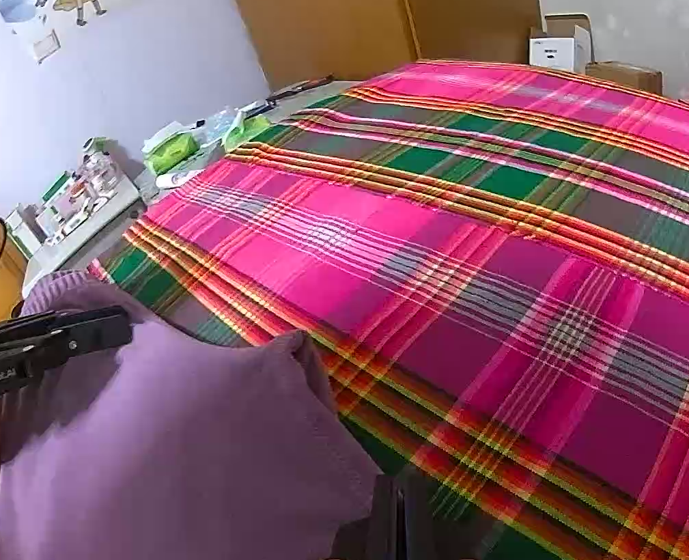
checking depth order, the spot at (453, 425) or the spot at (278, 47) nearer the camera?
The spot at (453, 425) is nearer.
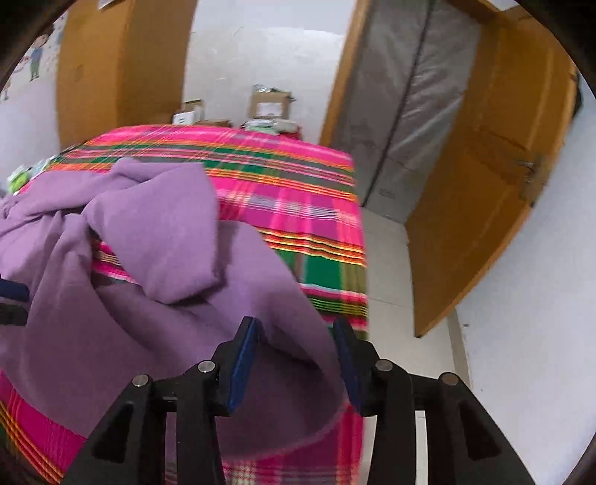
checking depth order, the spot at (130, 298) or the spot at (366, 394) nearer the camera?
The spot at (366, 394) is nearer.
